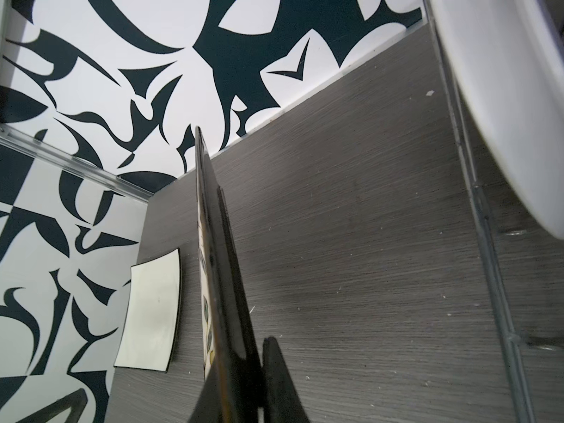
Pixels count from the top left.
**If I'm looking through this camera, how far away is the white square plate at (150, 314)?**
Approximately 47.8 centimeters.

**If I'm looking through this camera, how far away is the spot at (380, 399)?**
Approximately 24.1 centimeters.

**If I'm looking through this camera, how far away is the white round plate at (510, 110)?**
Approximately 12.3 centimeters.

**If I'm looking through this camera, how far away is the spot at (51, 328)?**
Approximately 47.8 centimeters.

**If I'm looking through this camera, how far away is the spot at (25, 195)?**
Approximately 49.0 centimeters.

